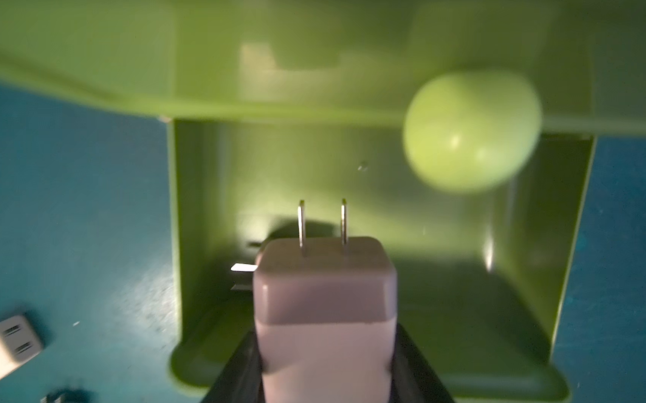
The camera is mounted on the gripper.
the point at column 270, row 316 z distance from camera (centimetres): 8
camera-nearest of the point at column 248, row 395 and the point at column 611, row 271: point at column 248, row 395
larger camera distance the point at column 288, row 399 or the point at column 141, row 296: point at column 141, row 296
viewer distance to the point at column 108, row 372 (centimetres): 24
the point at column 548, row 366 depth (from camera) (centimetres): 14
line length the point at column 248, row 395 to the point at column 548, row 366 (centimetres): 17
